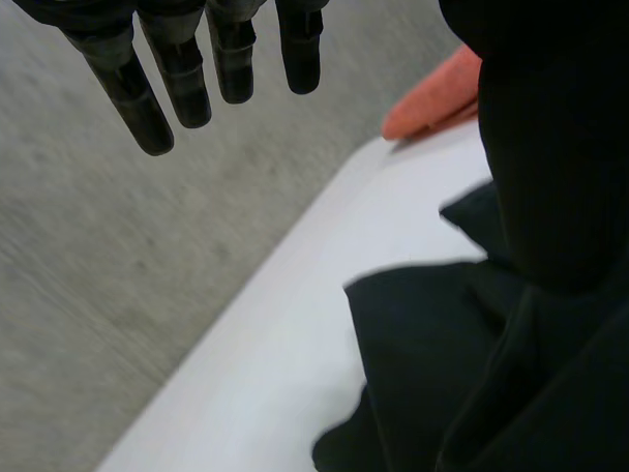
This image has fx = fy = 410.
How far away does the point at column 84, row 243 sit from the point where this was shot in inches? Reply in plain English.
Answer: The point at column 84, row 243 sits about 22.6 inches away.
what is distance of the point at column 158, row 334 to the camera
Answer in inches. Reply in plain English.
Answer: Approximately 24.1 inches.
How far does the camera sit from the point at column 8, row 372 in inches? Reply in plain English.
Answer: The camera is 19.4 inches from the point at column 8, row 372.
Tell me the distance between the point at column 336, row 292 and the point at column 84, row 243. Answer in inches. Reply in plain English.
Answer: Around 14.8 inches, point to point.
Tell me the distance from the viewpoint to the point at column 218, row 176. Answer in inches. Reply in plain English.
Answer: Approximately 28.7 inches.
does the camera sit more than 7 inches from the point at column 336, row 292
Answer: yep
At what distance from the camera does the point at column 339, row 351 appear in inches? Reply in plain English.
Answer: Maybe 14.6 inches.
